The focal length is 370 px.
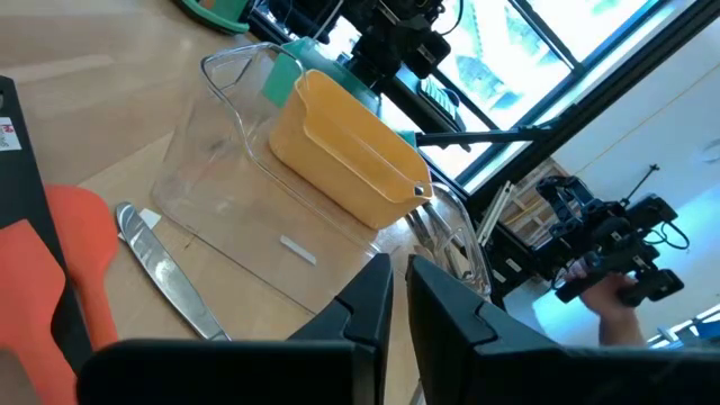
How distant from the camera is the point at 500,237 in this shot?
824mm

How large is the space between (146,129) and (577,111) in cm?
70.5

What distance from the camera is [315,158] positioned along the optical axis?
395 mm

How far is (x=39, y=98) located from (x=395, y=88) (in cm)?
88.5

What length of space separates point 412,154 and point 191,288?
0.357 m

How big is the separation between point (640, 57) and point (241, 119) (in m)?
0.674

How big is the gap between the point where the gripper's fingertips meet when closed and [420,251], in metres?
0.404

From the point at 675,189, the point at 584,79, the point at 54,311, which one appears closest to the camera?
the point at 54,311

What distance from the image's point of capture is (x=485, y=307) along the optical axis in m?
0.072

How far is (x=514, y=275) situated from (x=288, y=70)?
0.682 meters

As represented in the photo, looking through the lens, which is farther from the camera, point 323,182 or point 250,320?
point 323,182

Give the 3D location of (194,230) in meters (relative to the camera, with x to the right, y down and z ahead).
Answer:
(-0.124, 0.018, 0.267)

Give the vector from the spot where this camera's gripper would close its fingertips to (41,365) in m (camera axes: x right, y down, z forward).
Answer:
(-0.146, 0.048, 0.042)

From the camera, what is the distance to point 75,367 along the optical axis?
0.161 meters

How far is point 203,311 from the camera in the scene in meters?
0.226

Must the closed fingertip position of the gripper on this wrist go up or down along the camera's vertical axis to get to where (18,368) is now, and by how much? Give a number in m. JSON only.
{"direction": "down", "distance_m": 0.050}

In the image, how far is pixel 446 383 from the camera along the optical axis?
7.1 centimetres

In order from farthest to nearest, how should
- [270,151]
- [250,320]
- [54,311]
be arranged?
[270,151], [250,320], [54,311]

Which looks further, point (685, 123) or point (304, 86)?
point (685, 123)

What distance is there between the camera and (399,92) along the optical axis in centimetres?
103.8

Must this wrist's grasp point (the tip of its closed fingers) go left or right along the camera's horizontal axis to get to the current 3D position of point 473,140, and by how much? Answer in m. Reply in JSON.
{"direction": "right", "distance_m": 0.206}

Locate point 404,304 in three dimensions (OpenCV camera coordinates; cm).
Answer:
(4.4, 10.5, 38.8)

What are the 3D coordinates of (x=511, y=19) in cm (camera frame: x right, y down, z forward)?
(97.2, -122.4, 237.0)

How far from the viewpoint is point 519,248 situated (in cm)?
82.7

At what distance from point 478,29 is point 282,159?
7.972ft

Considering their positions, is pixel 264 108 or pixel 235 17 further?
pixel 235 17

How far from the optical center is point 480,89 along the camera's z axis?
2.531 metres
